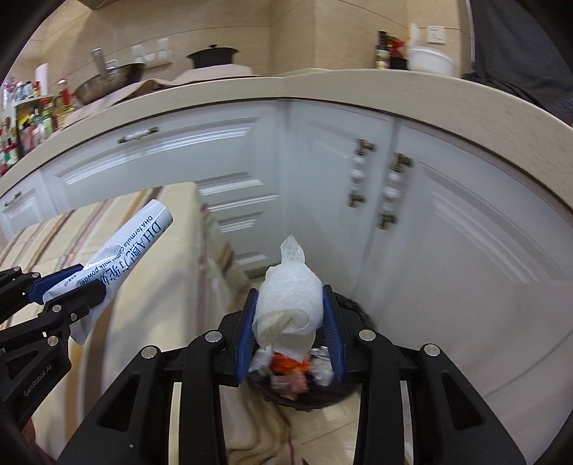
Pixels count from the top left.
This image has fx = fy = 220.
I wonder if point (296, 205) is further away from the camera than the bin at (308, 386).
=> Yes.
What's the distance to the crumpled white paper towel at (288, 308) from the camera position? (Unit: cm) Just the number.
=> 9.1
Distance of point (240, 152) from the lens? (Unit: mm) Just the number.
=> 587
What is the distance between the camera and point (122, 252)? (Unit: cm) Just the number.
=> 12.7
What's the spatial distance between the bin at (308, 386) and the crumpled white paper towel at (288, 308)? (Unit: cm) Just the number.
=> 38.9
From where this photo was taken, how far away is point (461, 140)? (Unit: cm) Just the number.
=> 16.6
